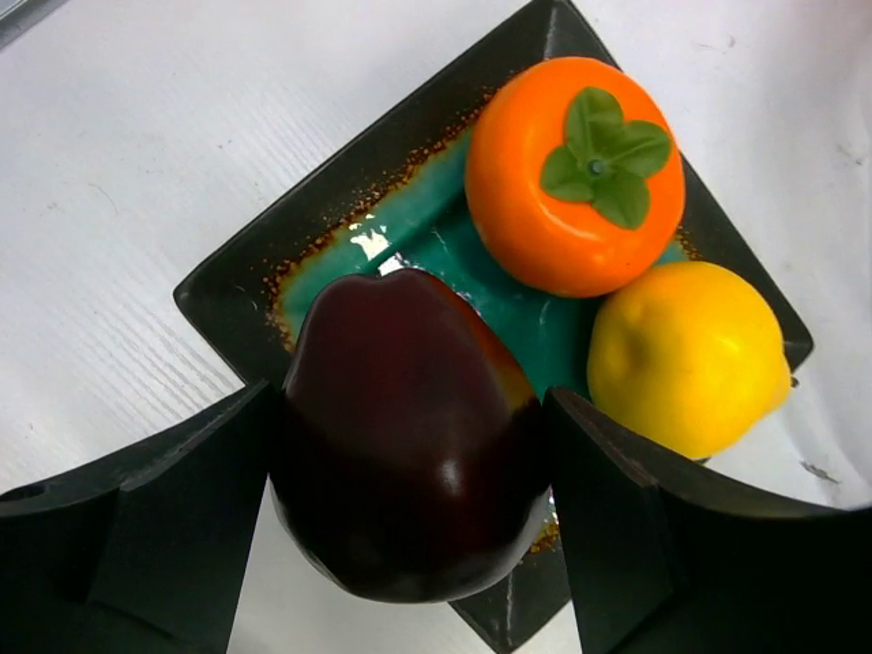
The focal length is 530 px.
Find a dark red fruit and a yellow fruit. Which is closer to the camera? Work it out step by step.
Dark red fruit: at (410, 480), depth ≈ 11.4 cm
Yellow fruit: at (686, 364), depth ≈ 18.7 cm
Comparison: 11.4 < 18.7
Answer: dark red fruit
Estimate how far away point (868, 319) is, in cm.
28.6
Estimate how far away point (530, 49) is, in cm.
22.3
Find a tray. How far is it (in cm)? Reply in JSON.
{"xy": [383, 207], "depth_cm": 21.7}
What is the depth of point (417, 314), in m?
0.135
